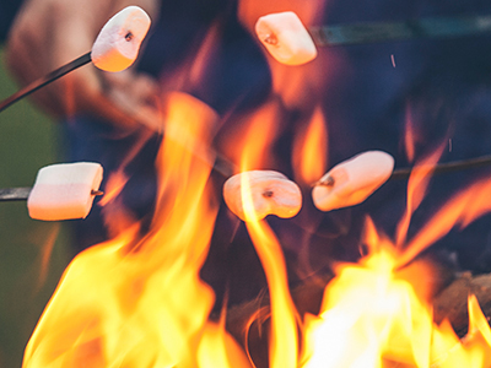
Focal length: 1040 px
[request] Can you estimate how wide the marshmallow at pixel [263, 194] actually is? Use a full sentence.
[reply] The real width of the marshmallow at pixel [263, 194] is roughly 21 millimetres.
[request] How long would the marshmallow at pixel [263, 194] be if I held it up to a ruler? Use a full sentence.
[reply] The physical length of the marshmallow at pixel [263, 194] comes to roughly 33 millimetres.
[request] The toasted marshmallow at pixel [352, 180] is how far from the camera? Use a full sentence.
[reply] The z-distance from the camera to the toasted marshmallow at pixel [352, 180] is 436 millimetres.
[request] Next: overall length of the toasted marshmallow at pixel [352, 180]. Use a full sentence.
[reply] The longest side of the toasted marshmallow at pixel [352, 180] is approximately 39 millimetres.
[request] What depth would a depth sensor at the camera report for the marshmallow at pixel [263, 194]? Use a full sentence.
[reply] Looking through the camera, the marshmallow at pixel [263, 194] is about 428 millimetres away.
